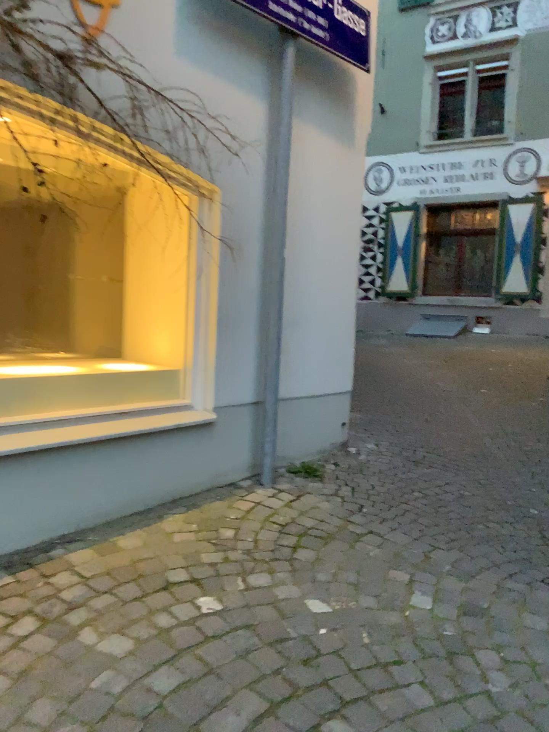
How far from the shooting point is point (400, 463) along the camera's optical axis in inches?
155

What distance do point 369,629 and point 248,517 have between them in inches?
36.6

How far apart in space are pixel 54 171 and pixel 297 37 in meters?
1.57

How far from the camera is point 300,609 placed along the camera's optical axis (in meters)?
2.14

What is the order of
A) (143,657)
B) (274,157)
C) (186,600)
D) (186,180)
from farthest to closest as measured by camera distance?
1. (274,157)
2. (186,180)
3. (186,600)
4. (143,657)

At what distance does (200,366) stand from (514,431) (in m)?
3.00

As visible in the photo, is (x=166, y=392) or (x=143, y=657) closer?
(x=143, y=657)

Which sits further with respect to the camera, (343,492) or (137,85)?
(343,492)

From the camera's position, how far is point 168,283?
3.16 metres

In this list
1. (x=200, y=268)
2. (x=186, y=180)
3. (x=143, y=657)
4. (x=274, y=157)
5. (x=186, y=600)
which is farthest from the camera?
(x=274, y=157)

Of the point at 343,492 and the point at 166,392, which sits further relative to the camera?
the point at 343,492

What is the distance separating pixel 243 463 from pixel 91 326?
194 centimetres

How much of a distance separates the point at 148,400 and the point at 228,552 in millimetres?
868

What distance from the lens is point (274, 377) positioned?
342cm

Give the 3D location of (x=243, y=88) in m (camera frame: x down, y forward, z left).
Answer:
(-1.35, 3.04, 0.15)

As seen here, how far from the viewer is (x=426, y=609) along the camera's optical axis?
2193 mm

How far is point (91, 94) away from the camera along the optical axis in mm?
2264

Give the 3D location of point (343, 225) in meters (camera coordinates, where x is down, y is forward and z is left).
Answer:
(-0.81, 3.73, -0.43)

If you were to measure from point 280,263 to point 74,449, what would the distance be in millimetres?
1427

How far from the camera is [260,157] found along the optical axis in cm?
311

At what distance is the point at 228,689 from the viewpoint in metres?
1.71

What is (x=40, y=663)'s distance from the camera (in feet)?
5.74

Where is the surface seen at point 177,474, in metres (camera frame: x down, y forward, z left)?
(0.58, 2.99, 0.47)
